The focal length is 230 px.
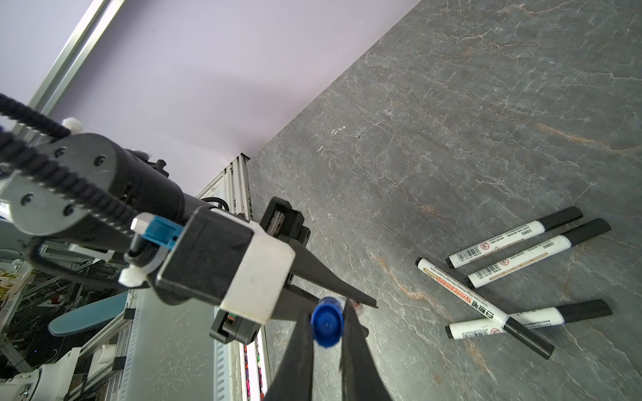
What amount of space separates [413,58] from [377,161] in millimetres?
228

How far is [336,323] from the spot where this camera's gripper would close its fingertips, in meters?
0.01

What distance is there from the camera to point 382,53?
20.48 inches

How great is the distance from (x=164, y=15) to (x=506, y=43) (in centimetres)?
61.7

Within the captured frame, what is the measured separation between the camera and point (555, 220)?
9.38 inches

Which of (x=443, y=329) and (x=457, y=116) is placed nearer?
(x=443, y=329)

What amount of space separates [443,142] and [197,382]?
2.018ft

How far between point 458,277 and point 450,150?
0.17 metres

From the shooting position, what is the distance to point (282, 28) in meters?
0.50

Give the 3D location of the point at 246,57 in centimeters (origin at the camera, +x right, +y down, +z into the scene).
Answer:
(-18.2, -29.4, 52.1)

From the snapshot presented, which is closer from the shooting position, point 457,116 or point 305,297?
point 305,297

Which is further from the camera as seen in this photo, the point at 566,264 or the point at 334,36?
the point at 334,36

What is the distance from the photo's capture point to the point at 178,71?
0.50m

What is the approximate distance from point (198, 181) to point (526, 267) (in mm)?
793

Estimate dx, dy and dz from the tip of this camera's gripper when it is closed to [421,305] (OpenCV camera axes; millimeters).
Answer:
(124, 83, 191)

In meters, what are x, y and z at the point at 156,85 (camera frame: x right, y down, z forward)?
(-0.383, -0.229, 0.510)

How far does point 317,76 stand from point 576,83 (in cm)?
48.5

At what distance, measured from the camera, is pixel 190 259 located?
0.279ft

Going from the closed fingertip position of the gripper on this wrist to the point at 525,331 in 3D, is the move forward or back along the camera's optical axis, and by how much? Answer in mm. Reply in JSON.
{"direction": "forward", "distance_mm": 115}

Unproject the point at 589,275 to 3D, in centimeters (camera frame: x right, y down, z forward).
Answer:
(25.7, 7.5, 21.9)

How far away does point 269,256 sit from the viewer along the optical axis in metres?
0.09

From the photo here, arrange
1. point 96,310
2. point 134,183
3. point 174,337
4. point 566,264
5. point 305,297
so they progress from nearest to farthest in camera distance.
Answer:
point 134,183, point 305,297, point 566,264, point 174,337, point 96,310

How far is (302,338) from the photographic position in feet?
0.24

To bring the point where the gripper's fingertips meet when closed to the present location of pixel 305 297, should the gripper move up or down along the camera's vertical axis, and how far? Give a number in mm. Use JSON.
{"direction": "down", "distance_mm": 21}

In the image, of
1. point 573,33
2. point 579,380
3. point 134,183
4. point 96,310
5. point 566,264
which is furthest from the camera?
point 96,310

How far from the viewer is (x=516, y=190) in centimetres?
27.7

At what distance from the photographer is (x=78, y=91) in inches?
18.80
